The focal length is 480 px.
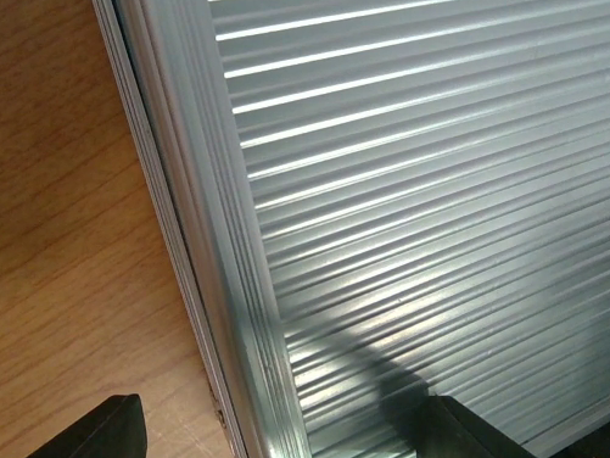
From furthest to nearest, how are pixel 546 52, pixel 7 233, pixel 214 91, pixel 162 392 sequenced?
pixel 162 392, pixel 7 233, pixel 546 52, pixel 214 91

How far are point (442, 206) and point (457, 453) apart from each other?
0.135ft

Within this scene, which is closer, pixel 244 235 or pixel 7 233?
pixel 244 235

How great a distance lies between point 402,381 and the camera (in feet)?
0.287

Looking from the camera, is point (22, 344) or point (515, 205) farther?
point (22, 344)

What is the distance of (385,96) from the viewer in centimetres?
7.8

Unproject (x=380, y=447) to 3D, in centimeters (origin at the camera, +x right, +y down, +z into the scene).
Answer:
(1.4, 4.1, 8.9)

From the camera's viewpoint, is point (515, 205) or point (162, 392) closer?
point (515, 205)

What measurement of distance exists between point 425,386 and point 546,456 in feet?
0.122

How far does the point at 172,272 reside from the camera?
0.131 m

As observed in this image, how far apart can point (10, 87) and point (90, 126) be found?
0.019 m

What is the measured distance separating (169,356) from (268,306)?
74mm

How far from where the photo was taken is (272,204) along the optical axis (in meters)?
0.072

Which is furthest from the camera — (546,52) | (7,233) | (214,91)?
(7,233)

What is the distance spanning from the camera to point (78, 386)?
12.5 cm

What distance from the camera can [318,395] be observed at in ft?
0.263

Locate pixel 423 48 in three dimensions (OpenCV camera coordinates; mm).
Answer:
(19, -29, 79)

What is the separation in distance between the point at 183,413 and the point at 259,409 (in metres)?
0.074

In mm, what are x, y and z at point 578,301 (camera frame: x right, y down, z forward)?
(59, 16, 104)

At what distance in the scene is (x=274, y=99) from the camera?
0.070 m

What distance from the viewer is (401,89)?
79 millimetres

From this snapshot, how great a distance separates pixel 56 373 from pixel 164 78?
0.095m

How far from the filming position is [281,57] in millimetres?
70
